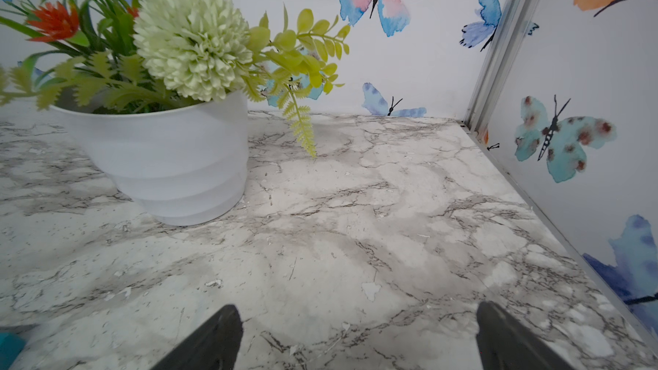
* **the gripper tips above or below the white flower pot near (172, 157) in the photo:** below
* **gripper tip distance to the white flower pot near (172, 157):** 17cm
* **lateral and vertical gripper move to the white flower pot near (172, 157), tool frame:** 13cm to the left and 2cm up
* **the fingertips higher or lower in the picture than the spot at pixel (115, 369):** higher
